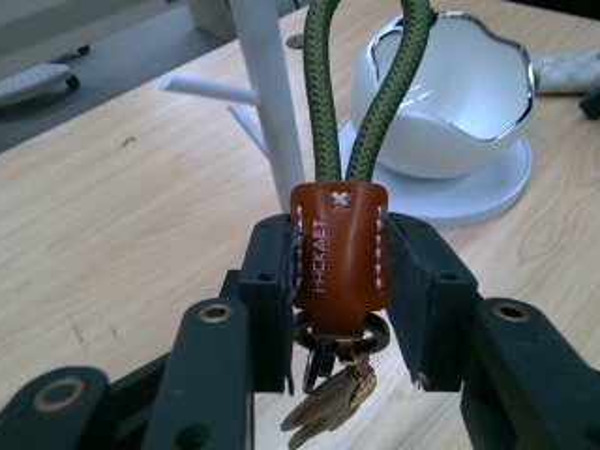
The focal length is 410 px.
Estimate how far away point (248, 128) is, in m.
0.251
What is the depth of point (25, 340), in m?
0.284
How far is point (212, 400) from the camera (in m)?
0.053
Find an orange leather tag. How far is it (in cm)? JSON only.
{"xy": [338, 209], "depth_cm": 9.3}
